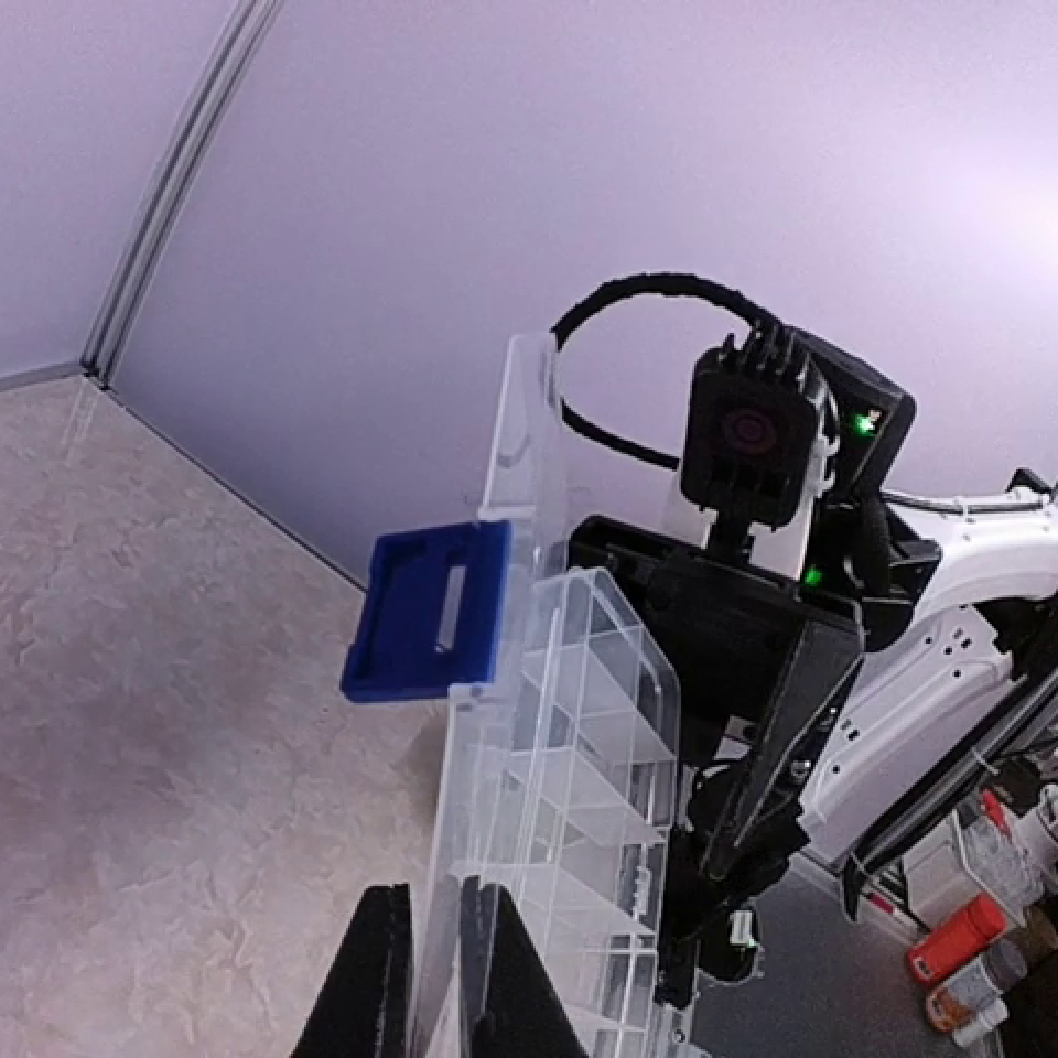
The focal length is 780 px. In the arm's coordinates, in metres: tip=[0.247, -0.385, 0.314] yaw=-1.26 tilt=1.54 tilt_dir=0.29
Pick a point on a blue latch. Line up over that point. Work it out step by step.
Blue latch: at (428, 629)
Going straight down, the gripper lands at: (432, 915)
Error right in the image ≈ -0.017 m
Error up in the image ≈ 0.019 m
Image right, in the arm's axes = (cos(yaw), sin(yaw)) = (cos(-1.26), sin(-1.26)) = (0.306, -0.952)
Image up, in the arm's axes = (-sin(yaw), cos(yaw)) = (0.952, 0.306)
Move = error right × image right + error up × image up = -0.017 × (0.306, -0.952) + 0.019 × (0.952, 0.306) = (0.013, 0.022) m
New position = tip + move = (0.247, -0.385) + (0.013, 0.022) = (0.260, -0.363) m
Length of the move = √(0.013² + 0.022²) = 0.026 m
Lined up to begin with (within 0.02 m)? 0.026 ≥ 0.02, so no
